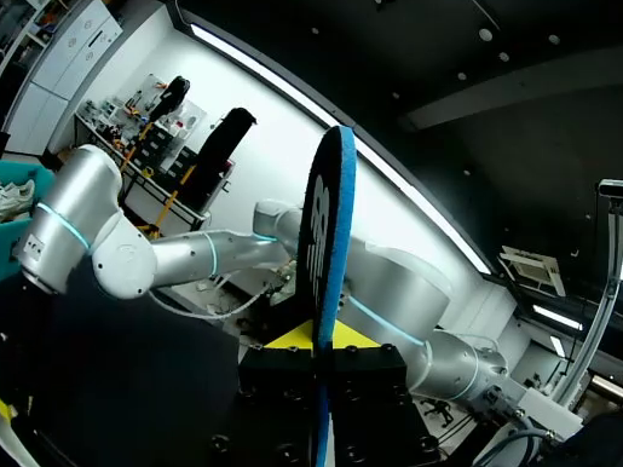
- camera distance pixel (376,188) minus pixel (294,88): 0.77 metres.
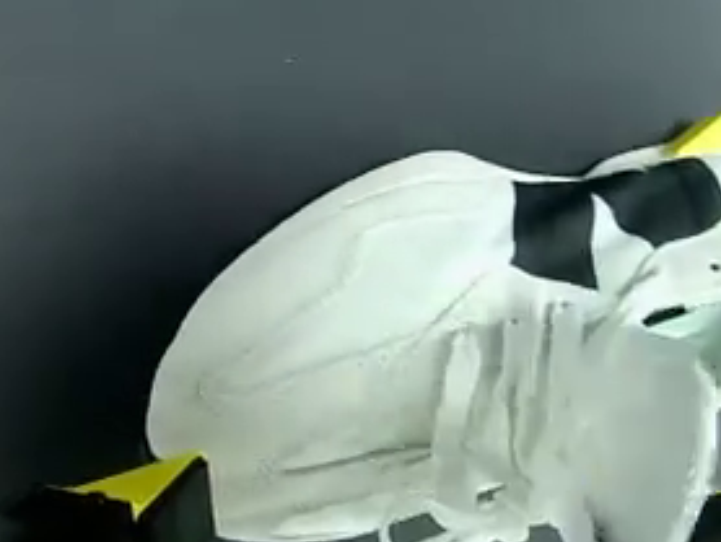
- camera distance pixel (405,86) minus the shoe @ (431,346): 0.05 metres.
